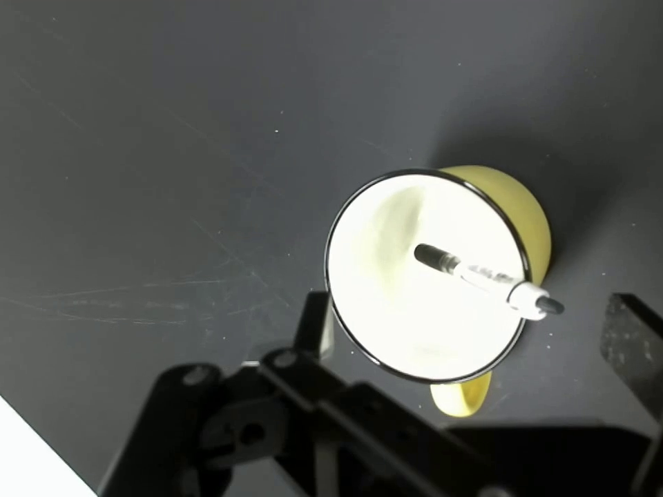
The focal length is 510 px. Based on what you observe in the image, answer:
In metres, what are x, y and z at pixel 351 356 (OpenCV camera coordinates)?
(0.015, 0.078, 0.366)

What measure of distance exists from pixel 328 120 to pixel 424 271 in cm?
12.0

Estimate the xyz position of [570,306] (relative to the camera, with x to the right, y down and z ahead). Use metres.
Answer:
(0.135, 0.033, 0.277)

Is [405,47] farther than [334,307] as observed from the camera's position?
Yes

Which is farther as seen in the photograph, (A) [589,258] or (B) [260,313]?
(B) [260,313]

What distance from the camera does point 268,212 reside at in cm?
37.5

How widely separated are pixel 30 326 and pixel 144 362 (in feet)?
0.609

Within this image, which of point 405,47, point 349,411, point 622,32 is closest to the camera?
point 349,411

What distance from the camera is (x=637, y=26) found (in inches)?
9.06

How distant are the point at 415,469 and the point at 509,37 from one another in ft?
0.818

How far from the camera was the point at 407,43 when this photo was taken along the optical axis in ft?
0.951

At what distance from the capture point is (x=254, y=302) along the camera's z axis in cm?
40.4

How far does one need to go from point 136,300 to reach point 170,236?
0.086m

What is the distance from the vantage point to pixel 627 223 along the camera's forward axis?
251 mm

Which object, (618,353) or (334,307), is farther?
(334,307)

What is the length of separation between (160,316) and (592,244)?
365 millimetres

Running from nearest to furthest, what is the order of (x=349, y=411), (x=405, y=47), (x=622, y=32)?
(x=349, y=411)
(x=622, y=32)
(x=405, y=47)

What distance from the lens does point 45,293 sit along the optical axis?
1.853 feet

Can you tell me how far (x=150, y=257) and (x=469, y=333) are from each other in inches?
12.57

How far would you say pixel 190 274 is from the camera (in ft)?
1.426

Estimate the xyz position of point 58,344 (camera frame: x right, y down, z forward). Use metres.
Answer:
(-0.294, 0.104, 0.576)

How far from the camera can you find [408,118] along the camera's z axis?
0.301 metres

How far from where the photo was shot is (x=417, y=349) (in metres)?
0.240
